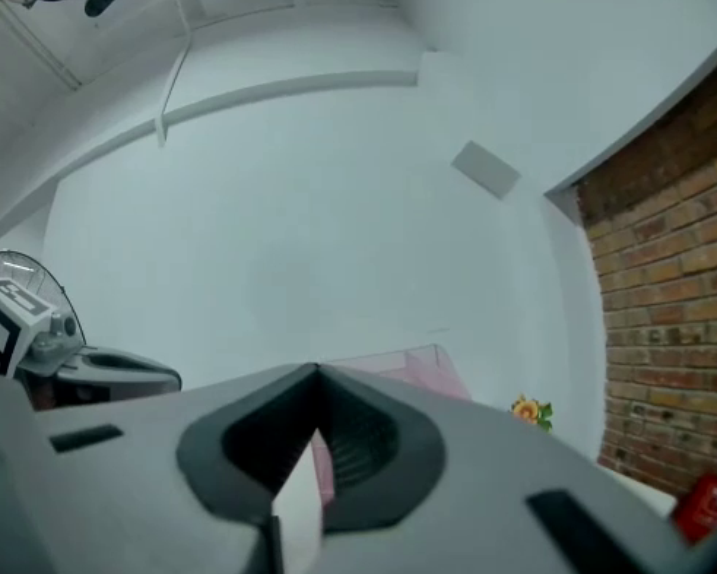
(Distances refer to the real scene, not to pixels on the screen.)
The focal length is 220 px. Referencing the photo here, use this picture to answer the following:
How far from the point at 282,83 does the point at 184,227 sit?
27.99 inches

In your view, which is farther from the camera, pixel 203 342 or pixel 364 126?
pixel 364 126

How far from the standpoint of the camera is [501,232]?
695 mm

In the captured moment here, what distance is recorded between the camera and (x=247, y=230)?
2.068ft

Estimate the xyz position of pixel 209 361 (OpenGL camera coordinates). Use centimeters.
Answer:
(-44.7, -24.2, -57.9)

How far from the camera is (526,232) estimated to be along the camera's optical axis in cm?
62.2

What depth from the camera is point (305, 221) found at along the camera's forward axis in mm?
647

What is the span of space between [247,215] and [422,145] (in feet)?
2.220

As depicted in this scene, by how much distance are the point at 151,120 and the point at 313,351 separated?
125.1 centimetres

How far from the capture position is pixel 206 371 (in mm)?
575

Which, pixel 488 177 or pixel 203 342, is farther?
pixel 488 177

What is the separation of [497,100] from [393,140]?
0.405m

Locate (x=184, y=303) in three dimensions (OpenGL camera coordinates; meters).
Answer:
(-0.556, -0.066, -0.589)

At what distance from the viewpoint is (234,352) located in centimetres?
58.9

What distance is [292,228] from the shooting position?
2.104 feet

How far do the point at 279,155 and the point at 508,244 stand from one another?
86.0 cm

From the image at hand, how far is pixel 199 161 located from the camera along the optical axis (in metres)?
0.638

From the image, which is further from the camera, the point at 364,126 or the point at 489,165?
the point at 364,126

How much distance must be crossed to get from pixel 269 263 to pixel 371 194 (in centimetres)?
39.0

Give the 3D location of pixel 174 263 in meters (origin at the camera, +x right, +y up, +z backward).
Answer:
(-0.621, 0.065, -0.597)

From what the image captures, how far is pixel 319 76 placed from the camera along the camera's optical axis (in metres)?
0.658
